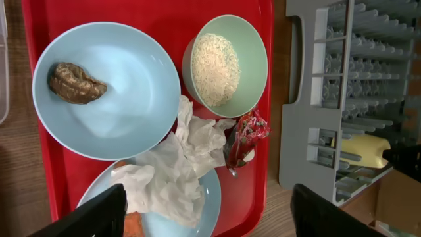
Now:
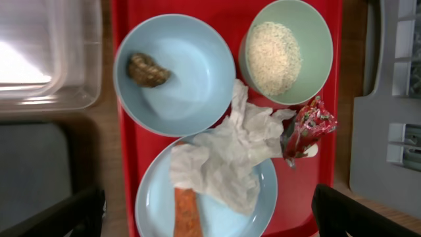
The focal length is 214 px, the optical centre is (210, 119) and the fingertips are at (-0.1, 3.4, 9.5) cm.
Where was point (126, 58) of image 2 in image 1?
[48, 69]
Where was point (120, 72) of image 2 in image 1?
[40, 87]
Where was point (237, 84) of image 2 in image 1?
[183, 100]
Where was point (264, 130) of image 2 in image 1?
[209, 144]
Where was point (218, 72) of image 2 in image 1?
[162, 84]
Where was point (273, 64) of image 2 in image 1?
[216, 76]
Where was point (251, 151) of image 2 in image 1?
[197, 165]
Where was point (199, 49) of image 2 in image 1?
[140, 59]
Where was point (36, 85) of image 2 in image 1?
out of view
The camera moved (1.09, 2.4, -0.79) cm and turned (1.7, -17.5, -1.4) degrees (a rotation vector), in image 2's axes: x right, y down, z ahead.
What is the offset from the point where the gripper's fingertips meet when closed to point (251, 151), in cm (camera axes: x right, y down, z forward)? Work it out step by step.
In image 1: (197, 165)
Lens distortion: small
With the camera's turn undone = (197, 165) rotated by (-1.7, 17.5, 1.4) degrees = (262, 174)
Parallax in y = 174 − 151 = 23 px
Pixels from centre = 174 − 119 = 55 px
Depth = (focal length × move down − pixels from centre × move ahead) / parallax = (214 × 2.4 − 55 × (-0.79)) / 23 = (513.6 − (-43.45)) / 23 = 557.05 / 23 = 24.2 cm
Right of the camera = (x − centre x) × depth / focal length = (251 − 210) × 24.2 / 214 = 4.6 cm
Down from the camera = (y − centre y) × depth / focal length = (151 − 119) × 24.2 / 214 = 3.6 cm
Offset = (right, down, depth) − fingertips = (4.6, 3.6, 24.2) − (-0.1, 3.4, 9.5) = (4.7, 0.2, 14.7) cm
Would closing now pinch that exact spot? no
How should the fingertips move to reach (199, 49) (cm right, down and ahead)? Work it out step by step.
In image 1: (140, 59)
Lens distortion: small
With the camera's turn undone = (140, 59) rotated by (-1.7, 17.5, 1.4) degrees = (209, 68)
Parallax in y = 68 − 49 = 19 px
Pixels from centre = 68 − 119 = -51 px
Depth = (focal length × move down − pixels from centre × move ahead) / parallax = (214 × 2.4 − (-51) × (-0.79)) / 19 = (513.6 − 40.29) / 19 = 473.31 / 19 = 24.9 cm
Right of the camera = (x − centre x) × depth / focal length = (199 − 210) × 24.9 / 214 = -1.3 cm
Down from the camera = (y − centre y) × depth / focal length = (49 − 119) × 24.9 / 214 = -8.1 cm
Offset = (right, down, depth) − fingertips = (-1.3, -8.1, 24.9) − (-0.1, 3.4, 9.5) = (-1.2, -11.5, 15.4) cm
Would closing now pinch that exact spot? no
